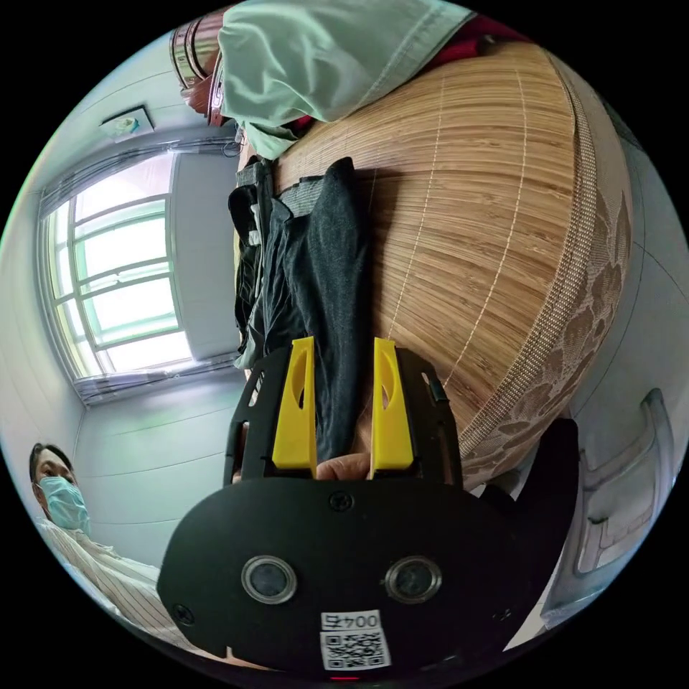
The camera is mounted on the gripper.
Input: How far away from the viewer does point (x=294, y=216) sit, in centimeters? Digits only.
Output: 33.1
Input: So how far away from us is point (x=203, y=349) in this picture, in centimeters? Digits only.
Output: 215.9
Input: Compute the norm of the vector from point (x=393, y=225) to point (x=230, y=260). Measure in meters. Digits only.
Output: 2.205
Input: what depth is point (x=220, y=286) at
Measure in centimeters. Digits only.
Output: 187.8
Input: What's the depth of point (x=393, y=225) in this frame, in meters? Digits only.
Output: 0.155
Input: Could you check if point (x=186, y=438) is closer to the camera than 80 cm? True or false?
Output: False
